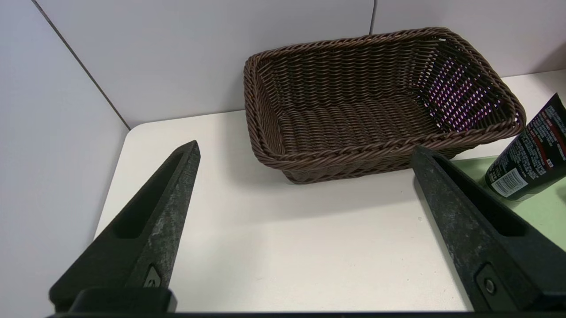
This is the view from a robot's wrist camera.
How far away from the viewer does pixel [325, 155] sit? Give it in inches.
Close to 11.4 inches.

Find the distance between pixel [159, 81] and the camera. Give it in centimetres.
42.8 centimetres, roughly.

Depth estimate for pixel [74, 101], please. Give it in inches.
14.6 inches from the camera.

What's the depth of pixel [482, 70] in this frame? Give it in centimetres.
Around 34.0 centimetres.

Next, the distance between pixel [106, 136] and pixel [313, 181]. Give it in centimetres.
Roughly 31.9 centimetres.

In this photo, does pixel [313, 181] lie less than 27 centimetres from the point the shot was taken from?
no

